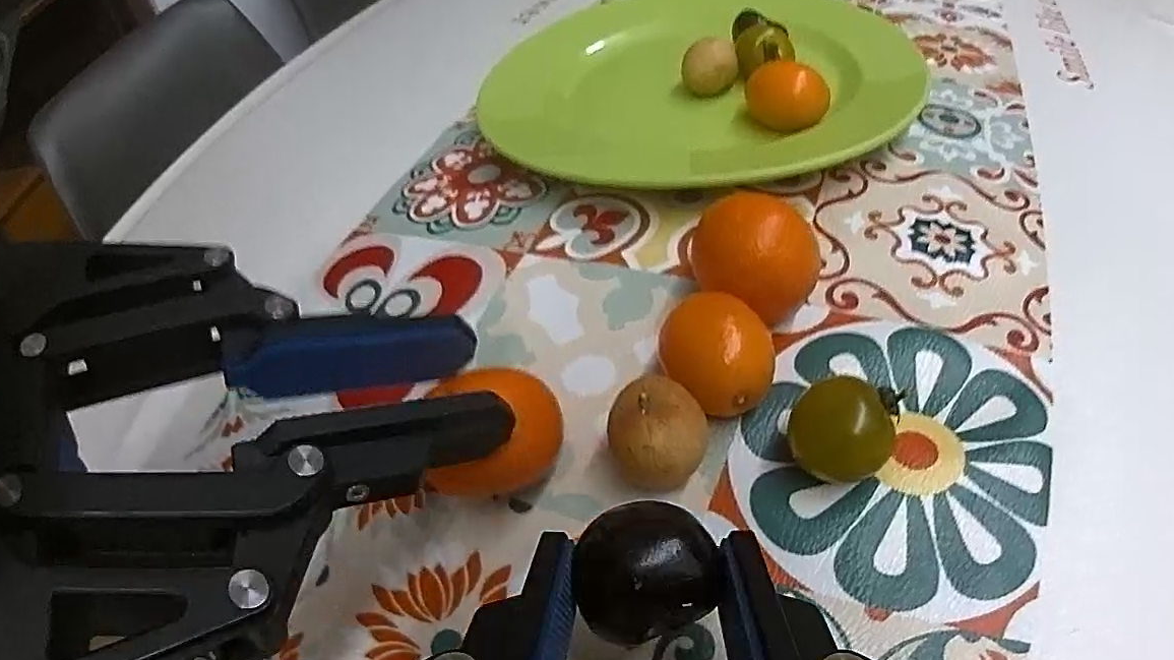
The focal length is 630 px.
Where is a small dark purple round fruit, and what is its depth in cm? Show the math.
Position in the image: (645, 562)
Opposite edges: (617, 507), (669, 631)
Apparent size = sqrt((669 - 617)^2 + (631 - 507)^2) = 134 px
True size: about 2.5 cm
Distance = focal length * true size / apparent size = 630 * 2.5 / 134 = 11.8 cm
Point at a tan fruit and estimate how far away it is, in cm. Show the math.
Position in the image: (657, 425)
Opposite edges: (617, 396), (692, 472)
Apparent size = sqrt((692 - 617)^2 + (472 - 396)^2) = 107 px
True size: about 2.7 cm
Distance = focal length * true size / apparent size = 630 * 2.7 / 107 = 15.9 cm
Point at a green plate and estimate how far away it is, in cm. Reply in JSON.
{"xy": [589, 100], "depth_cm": 29.2}
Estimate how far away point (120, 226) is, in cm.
34.7
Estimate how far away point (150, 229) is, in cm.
33.4
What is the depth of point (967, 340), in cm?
18.2
